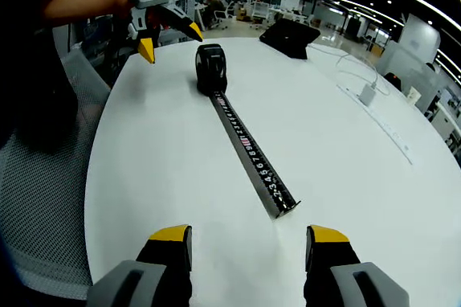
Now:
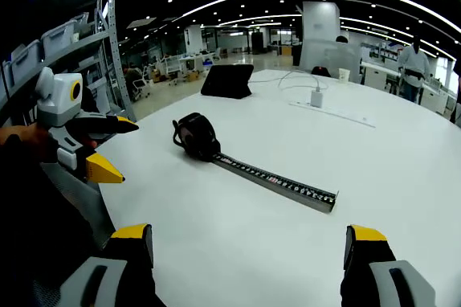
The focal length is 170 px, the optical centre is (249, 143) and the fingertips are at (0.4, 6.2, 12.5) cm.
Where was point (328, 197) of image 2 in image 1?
[284, 200]
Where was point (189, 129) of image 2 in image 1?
[201, 57]
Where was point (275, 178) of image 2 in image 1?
[248, 141]
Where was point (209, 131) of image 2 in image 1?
[216, 65]
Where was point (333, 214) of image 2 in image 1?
[278, 223]
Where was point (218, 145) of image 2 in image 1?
[224, 83]
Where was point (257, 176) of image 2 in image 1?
[234, 129]
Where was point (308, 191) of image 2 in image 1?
[270, 177]
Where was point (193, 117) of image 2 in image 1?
[210, 47]
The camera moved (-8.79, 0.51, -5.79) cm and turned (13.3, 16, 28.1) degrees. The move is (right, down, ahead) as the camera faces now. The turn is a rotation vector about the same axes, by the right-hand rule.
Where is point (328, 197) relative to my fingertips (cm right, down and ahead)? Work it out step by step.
In image 1: (284, 200)
Lens distortion: too large to triangulate
Estimated depth: about 21.7 cm
Right of the camera: about 11.3 cm
Down from the camera: about 7.8 cm
Offset = (right, down, depth) - fingertips = (11.3, 7.8, 21.7) - (0.4, 6.2, 12.5) = (10.9, 1.6, 9.2) cm
Between the fingers? no
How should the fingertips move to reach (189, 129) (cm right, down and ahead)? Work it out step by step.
In image 1: (201, 57)
Lens distortion: too large to triangulate
Estimated depth: about 30.3 cm
Right of the camera: about -11.1 cm
Down from the camera: about -2.5 cm
Offset = (right, down, depth) - fingertips = (-11.1, -2.5, 30.3) - (0.4, 6.2, 12.5) = (-11.5, -8.7, 17.8) cm
Between the fingers? no
